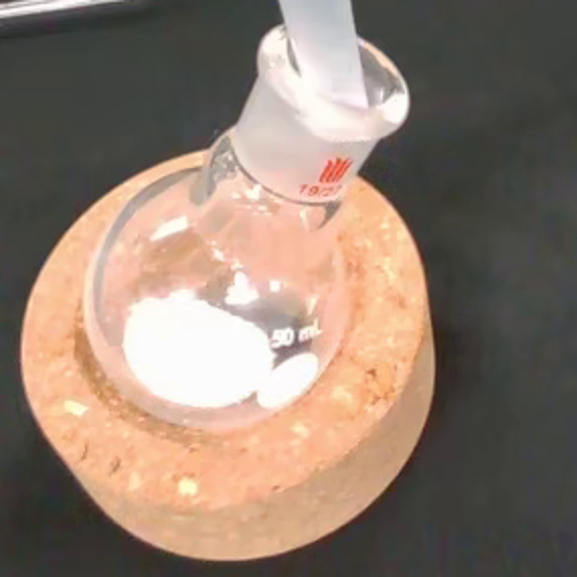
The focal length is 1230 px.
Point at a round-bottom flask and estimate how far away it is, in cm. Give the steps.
Location: (215, 304)
Edge pixels: (136, 196), (339, 252)
Span in the image = sqrt((339 - 136)^2 + (252 - 196)^2) = 211 px
Physical span: about 4.0 cm
Distance = focal length * physical span / span in the image = 1230 * 4.0 / 211 = 23.3 cm
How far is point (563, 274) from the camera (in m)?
0.27
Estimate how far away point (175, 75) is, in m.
0.32
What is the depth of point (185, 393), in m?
0.22
